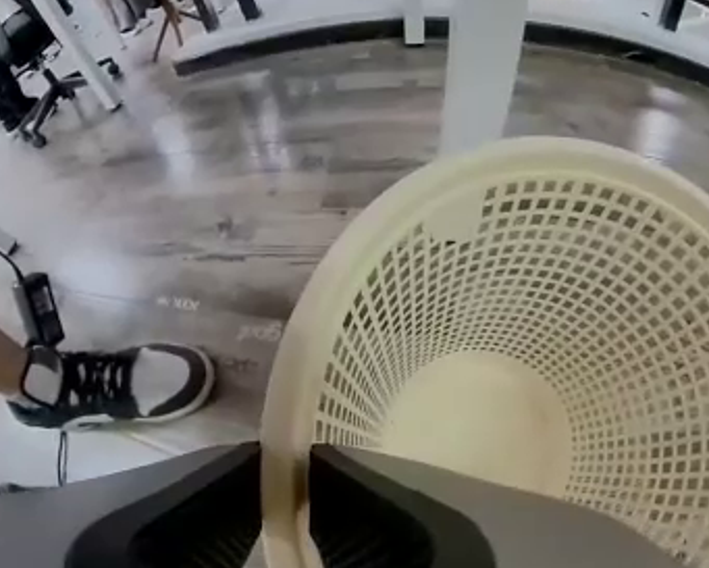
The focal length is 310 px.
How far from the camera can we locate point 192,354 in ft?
1.18

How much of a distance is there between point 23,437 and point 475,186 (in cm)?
73.9

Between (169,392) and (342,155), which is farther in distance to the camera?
(342,155)

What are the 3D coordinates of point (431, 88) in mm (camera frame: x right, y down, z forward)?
(187, -435, 655)

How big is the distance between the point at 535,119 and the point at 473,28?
473 millimetres

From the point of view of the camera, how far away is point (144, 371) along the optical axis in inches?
12.79

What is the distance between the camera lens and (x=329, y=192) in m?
0.51

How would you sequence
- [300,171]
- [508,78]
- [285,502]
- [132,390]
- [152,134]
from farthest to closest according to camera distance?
[152,134], [300,171], [132,390], [508,78], [285,502]

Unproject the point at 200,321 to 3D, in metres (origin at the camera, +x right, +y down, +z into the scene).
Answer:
(-0.219, 0.055, 0.412)

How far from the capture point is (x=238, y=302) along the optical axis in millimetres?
422

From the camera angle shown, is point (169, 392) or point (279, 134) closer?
point (169, 392)

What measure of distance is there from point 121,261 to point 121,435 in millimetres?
328

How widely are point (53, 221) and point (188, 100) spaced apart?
0.54m

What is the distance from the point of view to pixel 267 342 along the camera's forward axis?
0.39 metres

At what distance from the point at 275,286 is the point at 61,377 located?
12.19 inches

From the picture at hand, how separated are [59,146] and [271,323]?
1289mm

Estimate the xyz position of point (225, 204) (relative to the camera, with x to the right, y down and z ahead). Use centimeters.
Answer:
(-22.8, -14.6, 52.5)

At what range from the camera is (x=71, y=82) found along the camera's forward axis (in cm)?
97.0

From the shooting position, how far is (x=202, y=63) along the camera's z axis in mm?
869

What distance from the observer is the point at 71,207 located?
0.61 metres

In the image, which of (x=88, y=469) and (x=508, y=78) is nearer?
(x=508, y=78)

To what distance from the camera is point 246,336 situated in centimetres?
39.6

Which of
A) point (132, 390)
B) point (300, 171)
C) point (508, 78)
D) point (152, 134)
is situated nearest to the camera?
point (508, 78)
